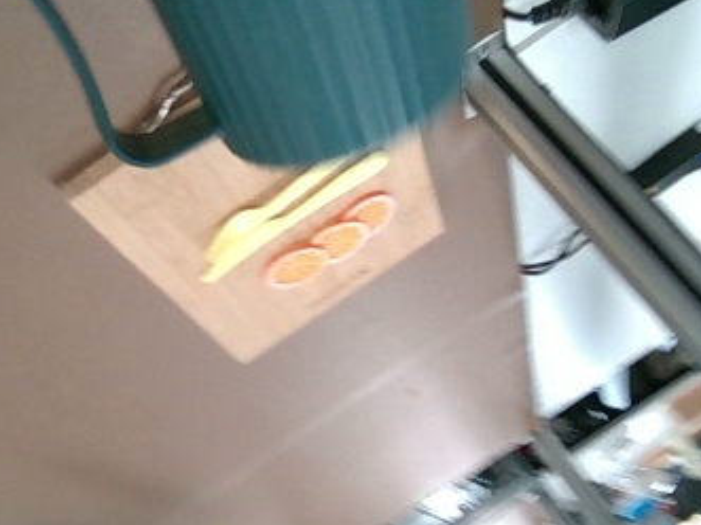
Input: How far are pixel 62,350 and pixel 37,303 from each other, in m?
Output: Approx. 0.070 m
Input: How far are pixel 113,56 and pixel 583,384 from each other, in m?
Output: Approx. 1.399 m
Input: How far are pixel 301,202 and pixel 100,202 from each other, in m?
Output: Approx. 0.169 m
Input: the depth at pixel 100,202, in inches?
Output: Approx. 21.1 in
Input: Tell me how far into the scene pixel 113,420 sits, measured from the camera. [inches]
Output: Approx. 30.7 in
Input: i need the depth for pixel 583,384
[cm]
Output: Approx. 168.4 cm
